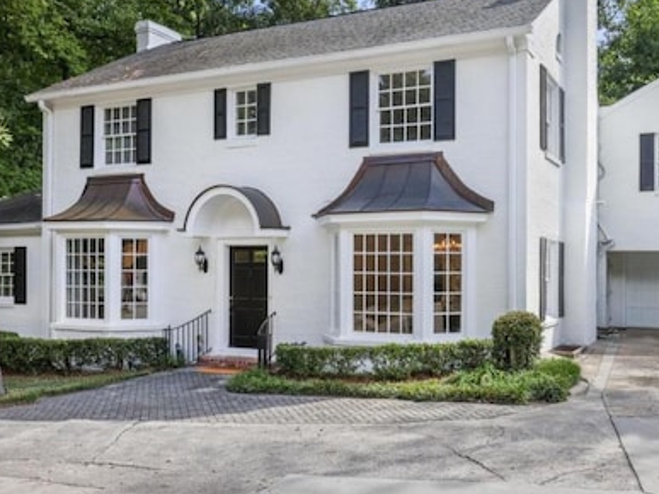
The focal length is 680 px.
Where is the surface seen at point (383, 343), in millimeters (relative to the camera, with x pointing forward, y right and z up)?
(11693, 954, -1668)

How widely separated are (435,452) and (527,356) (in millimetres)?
4027

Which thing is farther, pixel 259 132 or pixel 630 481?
pixel 259 132

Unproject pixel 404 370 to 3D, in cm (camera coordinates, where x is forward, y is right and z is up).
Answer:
(1094, 123, -201)

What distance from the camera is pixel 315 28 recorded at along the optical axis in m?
15.9

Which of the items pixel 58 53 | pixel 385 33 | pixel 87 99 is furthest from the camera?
pixel 58 53

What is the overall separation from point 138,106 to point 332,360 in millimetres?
8028

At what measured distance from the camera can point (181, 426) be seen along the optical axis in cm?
888

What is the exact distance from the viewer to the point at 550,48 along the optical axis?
1351 centimetres

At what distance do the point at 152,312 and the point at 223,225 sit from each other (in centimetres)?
243

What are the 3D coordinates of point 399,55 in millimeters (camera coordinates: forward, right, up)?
(12603, 1309, 3540)

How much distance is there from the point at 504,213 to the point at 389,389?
3.81 metres

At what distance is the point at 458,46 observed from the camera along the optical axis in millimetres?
12057

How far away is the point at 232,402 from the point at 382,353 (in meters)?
2.50

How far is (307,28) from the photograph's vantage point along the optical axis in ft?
53.0

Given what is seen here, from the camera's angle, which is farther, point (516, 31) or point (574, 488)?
point (516, 31)

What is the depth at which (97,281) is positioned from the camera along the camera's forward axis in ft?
49.4

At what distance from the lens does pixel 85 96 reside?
54.0ft

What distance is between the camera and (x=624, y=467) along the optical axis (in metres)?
6.24

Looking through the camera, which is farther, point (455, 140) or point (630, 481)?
point (455, 140)

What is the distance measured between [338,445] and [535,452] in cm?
216

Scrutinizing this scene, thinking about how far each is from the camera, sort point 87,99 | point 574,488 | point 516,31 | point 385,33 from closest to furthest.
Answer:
point 574,488, point 516,31, point 385,33, point 87,99

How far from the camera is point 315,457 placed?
23.4 feet
